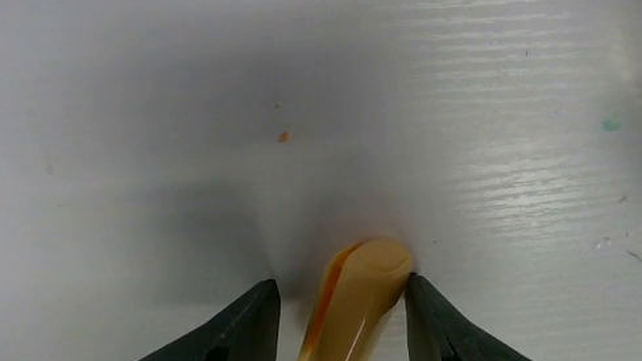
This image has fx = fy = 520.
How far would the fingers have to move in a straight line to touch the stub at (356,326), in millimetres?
12 millimetres.

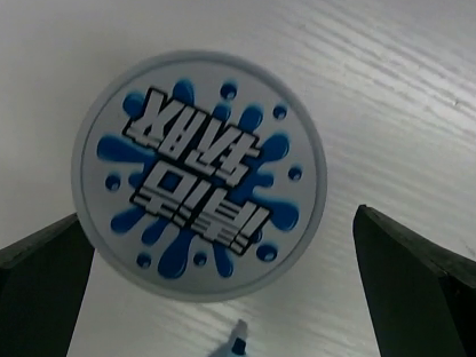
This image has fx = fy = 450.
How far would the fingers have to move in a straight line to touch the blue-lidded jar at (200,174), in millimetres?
42 millimetres.

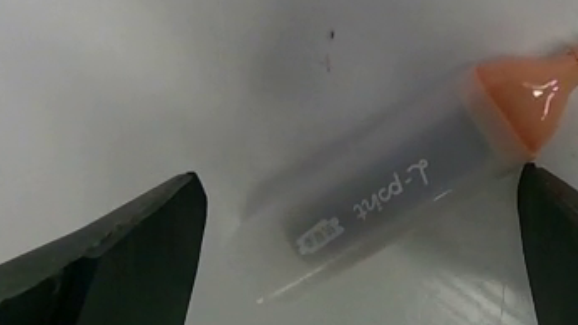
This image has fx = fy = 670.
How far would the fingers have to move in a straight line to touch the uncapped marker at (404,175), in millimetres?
12 millimetres.

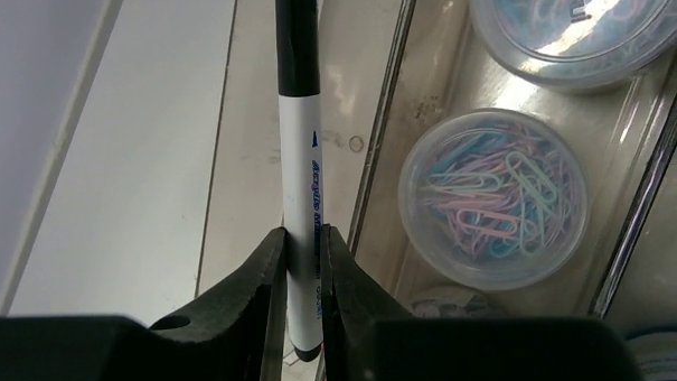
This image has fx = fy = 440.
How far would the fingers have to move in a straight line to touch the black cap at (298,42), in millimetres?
64 millimetres.

